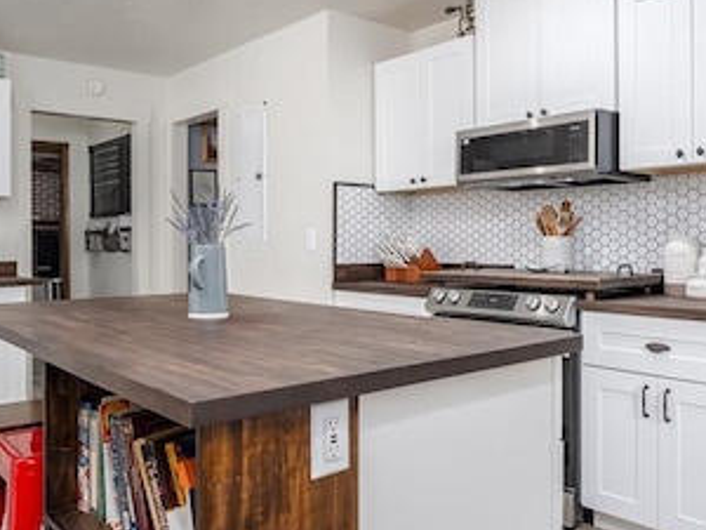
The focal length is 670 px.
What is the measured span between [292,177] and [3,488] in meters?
2.58

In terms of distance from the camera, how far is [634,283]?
2812 mm

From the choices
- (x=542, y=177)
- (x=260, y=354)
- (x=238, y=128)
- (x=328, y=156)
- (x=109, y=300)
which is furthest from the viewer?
(x=238, y=128)

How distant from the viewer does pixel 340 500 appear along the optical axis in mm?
1054

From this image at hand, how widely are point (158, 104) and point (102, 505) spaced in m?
4.43

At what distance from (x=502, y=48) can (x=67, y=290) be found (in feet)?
17.7

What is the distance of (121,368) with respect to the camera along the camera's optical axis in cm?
108

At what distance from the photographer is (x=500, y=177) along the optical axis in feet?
10.5

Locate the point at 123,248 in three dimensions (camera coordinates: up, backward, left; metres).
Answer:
(0.15, -6.33, 2.12)

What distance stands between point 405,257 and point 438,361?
2915 mm

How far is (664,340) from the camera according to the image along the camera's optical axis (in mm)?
2374

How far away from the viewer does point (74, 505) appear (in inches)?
63.4

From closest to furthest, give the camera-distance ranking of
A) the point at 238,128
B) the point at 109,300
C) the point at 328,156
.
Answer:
the point at 109,300, the point at 328,156, the point at 238,128

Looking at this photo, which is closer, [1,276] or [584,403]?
[584,403]

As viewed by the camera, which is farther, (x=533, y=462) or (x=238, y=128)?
(x=238, y=128)

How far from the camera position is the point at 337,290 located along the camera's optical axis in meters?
3.80

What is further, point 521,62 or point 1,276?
point 1,276

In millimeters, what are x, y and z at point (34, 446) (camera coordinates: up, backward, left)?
(-463, -1746, 811)

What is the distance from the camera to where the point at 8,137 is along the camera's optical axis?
4417 mm

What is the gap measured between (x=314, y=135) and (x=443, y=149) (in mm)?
786

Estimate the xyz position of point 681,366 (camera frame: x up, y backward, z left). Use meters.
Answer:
(-0.36, -2.33, -1.16)

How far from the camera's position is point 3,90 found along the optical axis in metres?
4.39

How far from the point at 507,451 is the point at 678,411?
4.23 ft
